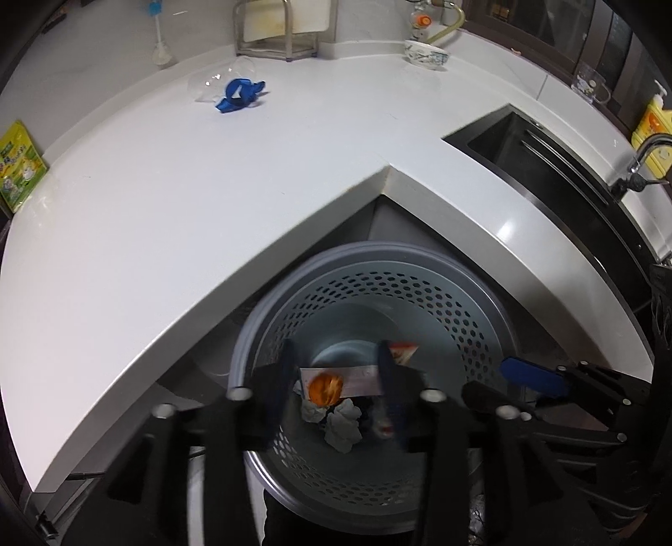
Which is at a greater distance from the camera, point [122, 276] or the white L-shaped counter at [167, 201]?
(1) point [122, 276] (2) the white L-shaped counter at [167, 201]
(2) the white L-shaped counter at [167, 201]
How far does the camera sit from the grey perforated trash bin at [470, 303]?
(1) 42.4 centimeters (2) 23.6 centimeters
(2) 23.6 centimeters
Given 20 centimeters, is point [433, 347] nearer the camera than that?
(1) No (2) Yes
(1) No
Measure the grey perforated trash bin at [470, 303] to the white L-shaped counter at [167, 201], straight line.
(1) 29.2 centimeters (2) 61.8 centimeters (3) 275.5 centimeters (4) 130.4 centimeters
(1) 29.2 centimeters
